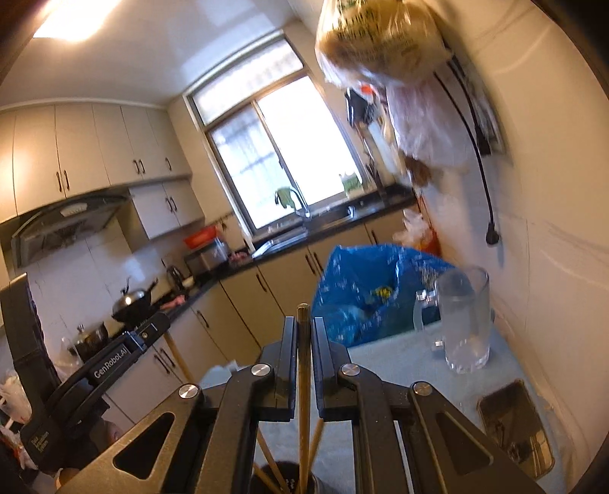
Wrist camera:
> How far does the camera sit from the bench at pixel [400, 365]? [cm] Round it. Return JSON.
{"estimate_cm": 36}
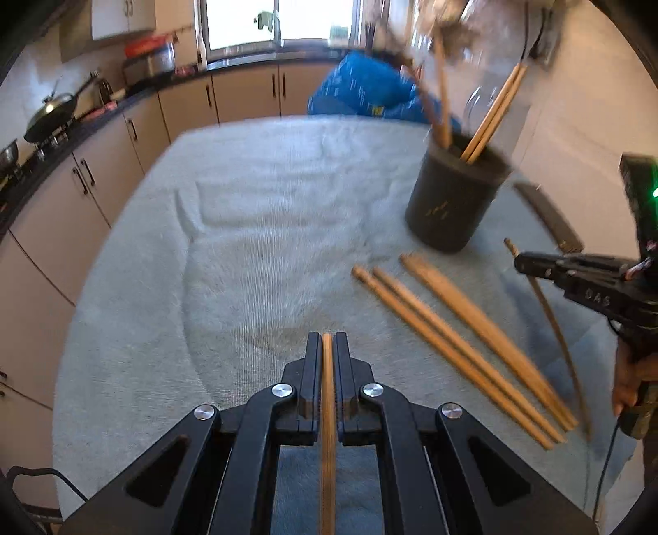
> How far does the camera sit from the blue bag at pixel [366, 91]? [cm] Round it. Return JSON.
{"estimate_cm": 61}
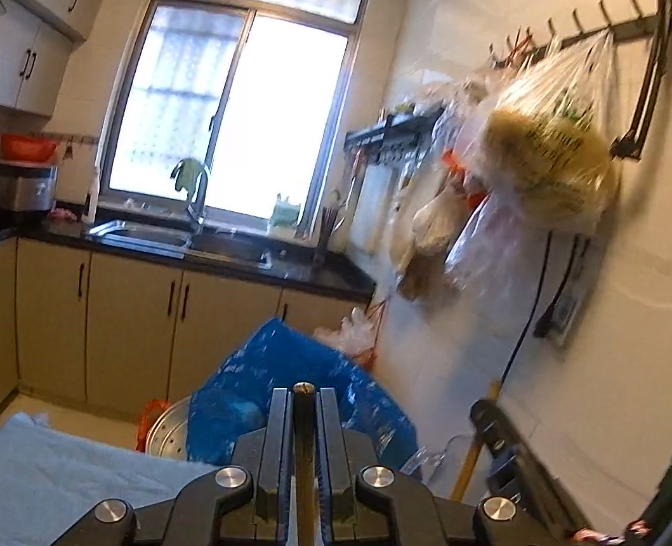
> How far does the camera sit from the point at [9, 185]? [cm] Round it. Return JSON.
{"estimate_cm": 106}
